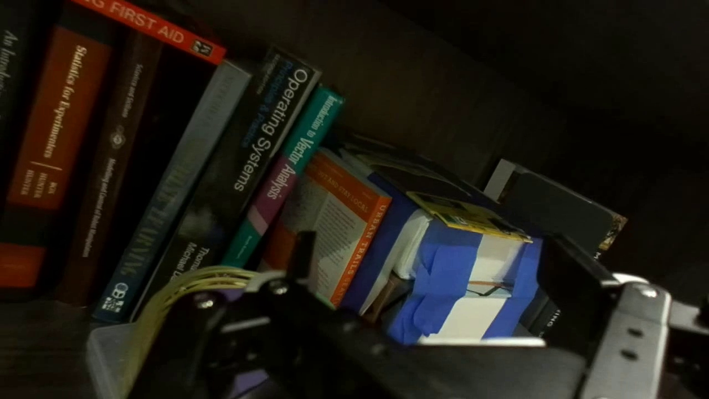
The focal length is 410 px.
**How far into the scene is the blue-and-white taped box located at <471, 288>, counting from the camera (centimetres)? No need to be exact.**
36 centimeters

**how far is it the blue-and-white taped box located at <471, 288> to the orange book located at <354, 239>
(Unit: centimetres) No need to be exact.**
12 centimeters

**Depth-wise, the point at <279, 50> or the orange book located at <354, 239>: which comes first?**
the point at <279, 50>

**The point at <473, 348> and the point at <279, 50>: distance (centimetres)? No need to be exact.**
23 centimeters

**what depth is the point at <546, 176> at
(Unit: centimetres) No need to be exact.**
72 centimeters

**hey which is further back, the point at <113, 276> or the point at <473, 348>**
the point at <113, 276>

